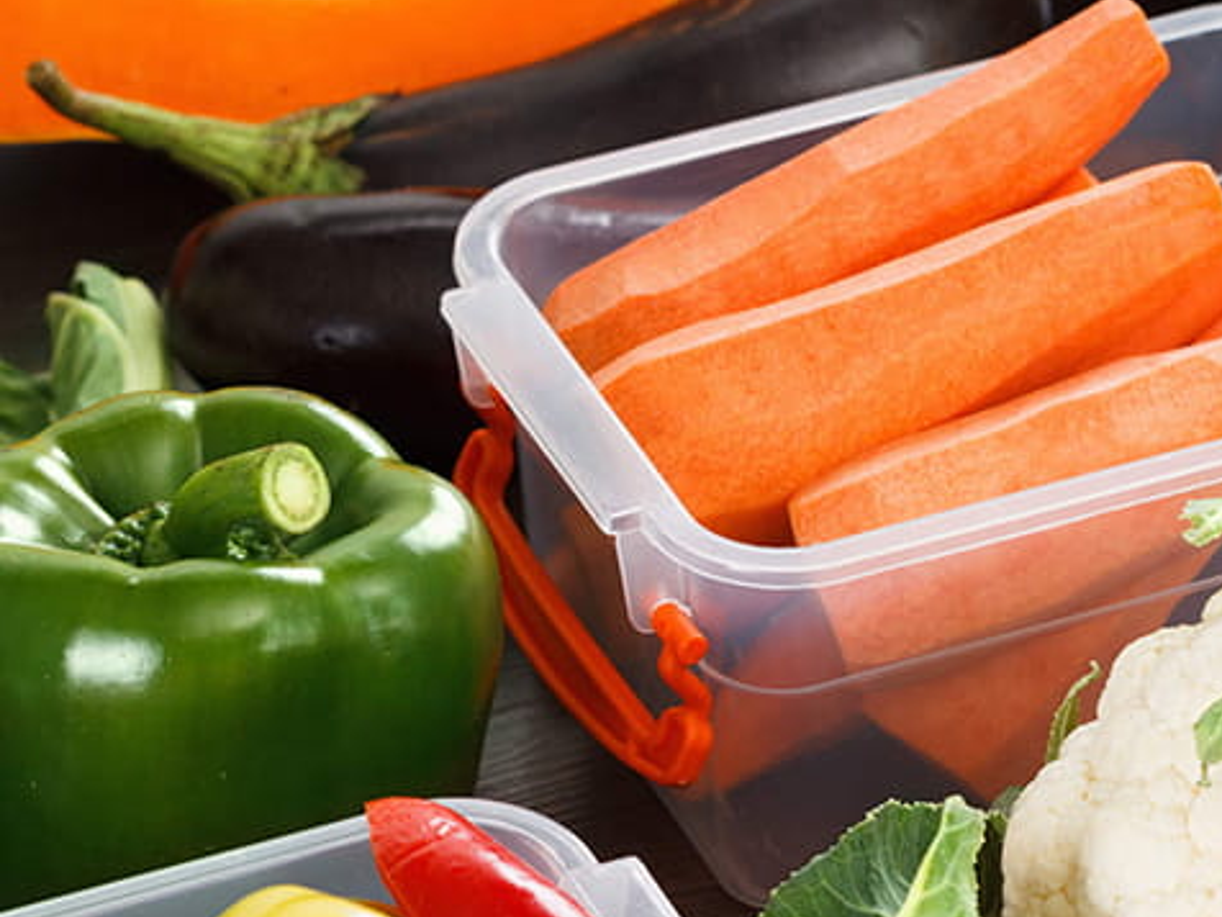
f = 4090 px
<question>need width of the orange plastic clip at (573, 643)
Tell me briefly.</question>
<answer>I'd estimate 1.0 inches.</answer>
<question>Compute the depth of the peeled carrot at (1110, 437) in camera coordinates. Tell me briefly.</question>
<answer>The depth is 27.9 inches.</answer>
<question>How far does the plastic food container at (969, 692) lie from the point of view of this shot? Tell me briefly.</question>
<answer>Roughly 27.5 inches from the viewpoint.</answer>
